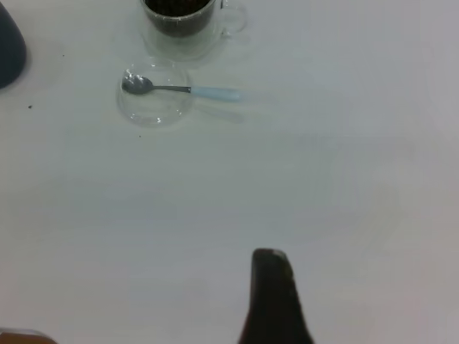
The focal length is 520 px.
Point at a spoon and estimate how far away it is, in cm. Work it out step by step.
Position in the image: (135, 83)
Endpoints: (122, 81), (237, 100)
Size in the image = sqrt((237 - 122)**2 + (100 - 81)**2) = 117 px
Physical size ~ 12.9 cm
Distance from the camera = focal length * physical size / size in the image = 520 * 12.9 / 117 = 57.3 cm
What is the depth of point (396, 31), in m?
0.591
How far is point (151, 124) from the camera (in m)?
0.549
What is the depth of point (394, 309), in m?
0.444
